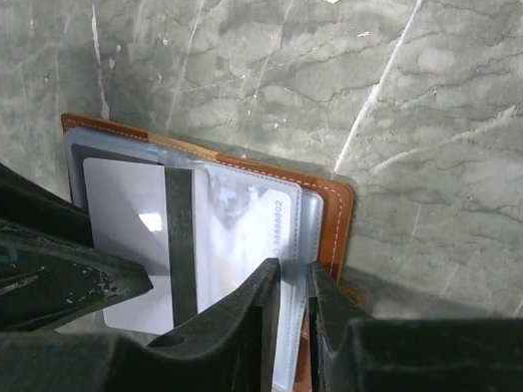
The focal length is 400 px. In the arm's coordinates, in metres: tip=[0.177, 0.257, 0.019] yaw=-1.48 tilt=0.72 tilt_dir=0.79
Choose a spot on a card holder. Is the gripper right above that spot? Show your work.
Card holder: at (331, 209)
Spot straight below the gripper: (301, 264)
Offset right in the image ≈ 0.009 m
Offset up in the image ≈ 0.022 m
Image right, in the arm's axes = (cos(yaw), sin(yaw)) = (cos(-1.48), sin(-1.48)) = (0.091, -0.996)
Image up, in the arm's axes = (-sin(yaw), cos(yaw)) = (0.996, 0.091)
Move = offset right × image right + offset up × image up = 0.009 × (0.091, -0.996) + 0.022 × (0.996, 0.091) = (0.023, -0.007) m
Target = tip + move = (0.177, 0.257) + (0.023, -0.007) = (0.200, 0.250) m
Distance to move = √(0.023² + (-0.007)²) = 0.024 m
Lined up (within 0.02 m)? 0.024 ≥ 0.02, so no
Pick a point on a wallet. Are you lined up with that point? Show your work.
Wallet: at (306, 208)
Spot straight below the gripper: (301, 264)
Offset right in the image ≈ 0.001 m
Offset up in the image ≈ 0.022 m
Image right, in the arm's axes = (cos(yaw), sin(yaw)) = (cos(-1.48), sin(-1.48)) = (0.091, -0.996)
Image up, in the arm's axes = (-sin(yaw), cos(yaw)) = (0.996, 0.091)
Move = offset right × image right + offset up × image up = 0.001 × (0.091, -0.996) + 0.022 × (0.996, 0.091) = (0.022, 0.001) m
Target = tip + move = (0.177, 0.257) + (0.022, 0.001) = (0.199, 0.258) m
Distance to move = √(0.022² + 0.001²) = 0.022 m
Lined up (within 0.02 m)? 0.022 ≥ 0.02, so no
